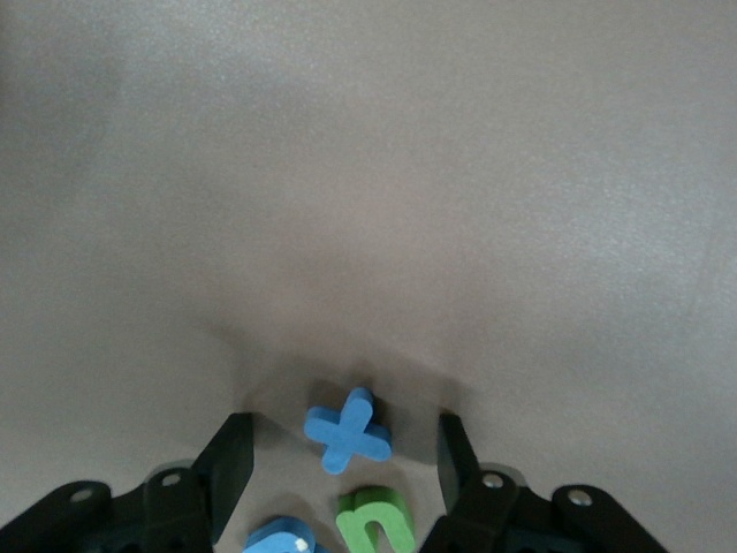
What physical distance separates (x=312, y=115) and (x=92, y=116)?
0.066 meters

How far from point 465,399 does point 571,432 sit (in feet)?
0.125

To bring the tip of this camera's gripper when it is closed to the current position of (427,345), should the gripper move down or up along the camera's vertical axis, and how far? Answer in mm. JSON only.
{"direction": "up", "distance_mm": 42}

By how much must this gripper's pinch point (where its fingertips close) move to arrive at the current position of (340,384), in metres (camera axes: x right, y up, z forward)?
(0.000, 0.028, -0.016)

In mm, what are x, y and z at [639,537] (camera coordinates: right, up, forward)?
(55, -53, 91)

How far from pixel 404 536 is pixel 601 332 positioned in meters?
0.096

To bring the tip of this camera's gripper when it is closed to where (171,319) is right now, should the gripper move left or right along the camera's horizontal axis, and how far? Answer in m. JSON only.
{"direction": "left", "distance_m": 0.055}

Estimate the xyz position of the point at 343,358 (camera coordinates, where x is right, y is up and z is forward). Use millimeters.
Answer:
(-9, -25, 146)

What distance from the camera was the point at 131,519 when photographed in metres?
0.104

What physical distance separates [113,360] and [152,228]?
1.88 inches

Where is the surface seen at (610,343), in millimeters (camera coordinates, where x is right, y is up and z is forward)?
(76, -20, 142)

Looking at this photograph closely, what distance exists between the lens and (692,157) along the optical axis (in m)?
0.129

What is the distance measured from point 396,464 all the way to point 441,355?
4.3 centimetres

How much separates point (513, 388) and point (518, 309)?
0.027 m

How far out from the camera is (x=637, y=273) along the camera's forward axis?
0.137 meters

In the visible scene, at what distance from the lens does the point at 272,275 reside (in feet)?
0.461

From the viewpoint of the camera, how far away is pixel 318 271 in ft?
0.459

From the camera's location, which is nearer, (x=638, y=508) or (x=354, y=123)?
(x=354, y=123)

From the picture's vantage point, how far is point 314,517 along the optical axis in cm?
16.1

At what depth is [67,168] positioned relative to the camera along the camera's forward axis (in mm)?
135

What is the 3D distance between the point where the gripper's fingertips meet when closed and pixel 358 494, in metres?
0.016

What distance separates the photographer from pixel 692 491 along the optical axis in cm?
15.3

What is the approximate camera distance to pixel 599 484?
15.4 cm

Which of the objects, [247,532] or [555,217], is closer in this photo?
[555,217]

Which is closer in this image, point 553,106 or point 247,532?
point 553,106
